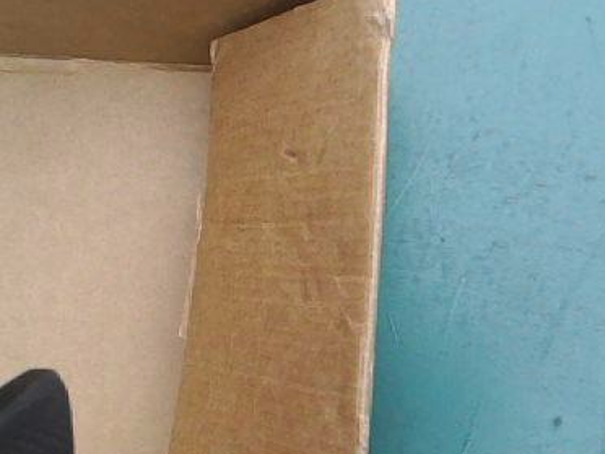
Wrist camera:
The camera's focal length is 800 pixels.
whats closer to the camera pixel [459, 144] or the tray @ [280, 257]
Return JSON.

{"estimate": "tray @ [280, 257]"}

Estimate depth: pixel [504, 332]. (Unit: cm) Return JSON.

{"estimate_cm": 33.0}

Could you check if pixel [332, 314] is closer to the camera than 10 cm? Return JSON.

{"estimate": false}

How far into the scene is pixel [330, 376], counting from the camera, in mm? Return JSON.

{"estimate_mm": 237}

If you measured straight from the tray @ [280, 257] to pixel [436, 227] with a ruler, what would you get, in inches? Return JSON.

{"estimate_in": 3.7}

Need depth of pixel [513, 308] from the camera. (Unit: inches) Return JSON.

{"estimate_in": 13.0}

